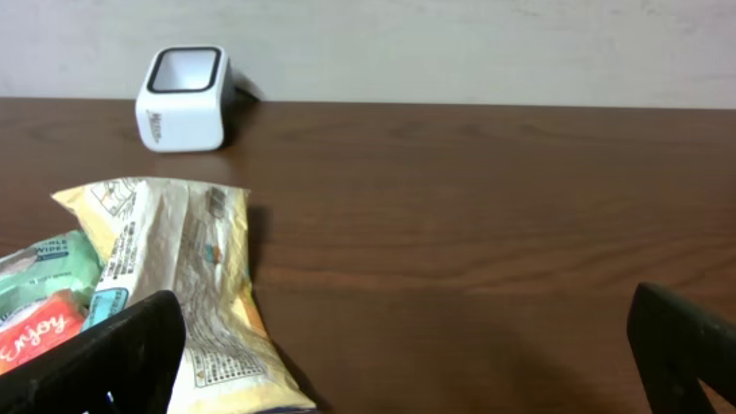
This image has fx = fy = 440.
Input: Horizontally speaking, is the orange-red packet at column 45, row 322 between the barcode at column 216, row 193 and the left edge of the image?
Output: Yes.
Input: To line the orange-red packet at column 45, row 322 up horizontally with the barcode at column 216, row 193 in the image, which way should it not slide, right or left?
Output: Left.
